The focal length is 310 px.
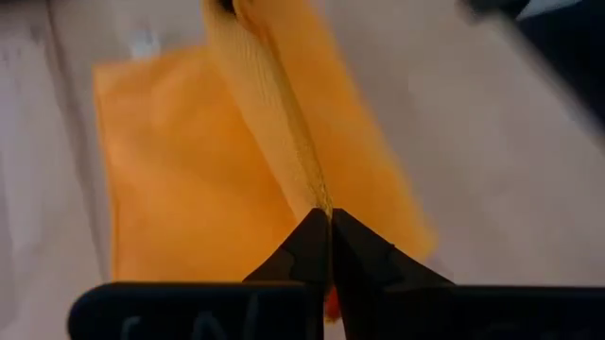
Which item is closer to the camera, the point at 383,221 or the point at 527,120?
the point at 383,221

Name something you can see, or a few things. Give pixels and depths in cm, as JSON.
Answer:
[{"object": "towel", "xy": [180, 189], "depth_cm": 19.0}]

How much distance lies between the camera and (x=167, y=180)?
0.628 feet

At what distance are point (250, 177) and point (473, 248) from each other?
14.5 cm

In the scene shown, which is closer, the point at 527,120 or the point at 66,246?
the point at 66,246

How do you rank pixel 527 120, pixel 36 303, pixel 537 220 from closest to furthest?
1. pixel 36 303
2. pixel 537 220
3. pixel 527 120

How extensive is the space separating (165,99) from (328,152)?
11.9 cm

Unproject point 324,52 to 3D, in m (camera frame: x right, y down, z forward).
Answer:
(0.015, -0.090, 0.229)

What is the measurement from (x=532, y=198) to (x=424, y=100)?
9.6 centimetres

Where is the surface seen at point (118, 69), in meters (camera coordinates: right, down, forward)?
(-0.136, -0.075, 0.222)

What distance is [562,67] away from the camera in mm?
234

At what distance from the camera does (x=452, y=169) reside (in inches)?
8.03

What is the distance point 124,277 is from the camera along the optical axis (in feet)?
0.564

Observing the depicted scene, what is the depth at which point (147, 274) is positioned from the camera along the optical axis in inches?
6.79

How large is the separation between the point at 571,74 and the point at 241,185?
10.28 inches

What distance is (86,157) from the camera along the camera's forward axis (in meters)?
0.202

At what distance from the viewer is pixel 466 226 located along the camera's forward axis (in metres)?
0.191

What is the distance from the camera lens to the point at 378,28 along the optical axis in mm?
244
